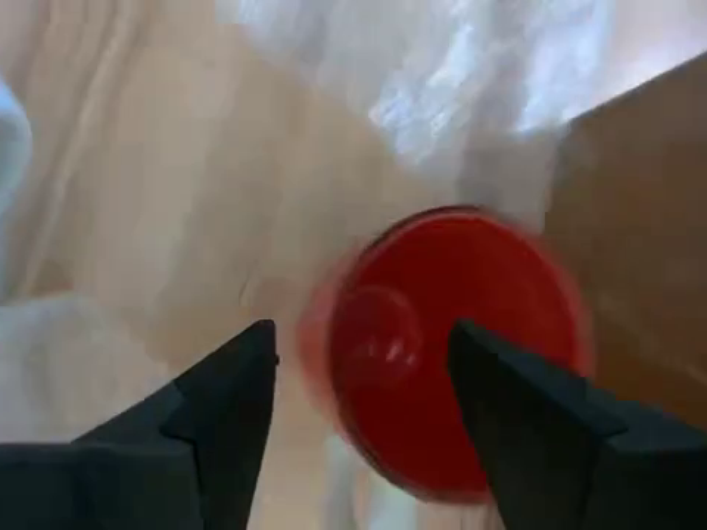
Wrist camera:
Give me the depth of point column 276, row 89.
approximately 21.5 centimeters

Could you check which is nearer to the camera, point column 676, row 309 or point column 516, row 426?
point column 516, row 426

distance point column 276, row 89 and point column 694, row 354
approximately 20.0 centimeters

Camera distance of point column 56, row 502?
approximately 3.4 centimeters

ok so point column 694, row 354 and point column 435, row 165, which one is further away from the camera in this shot
point column 435, row 165

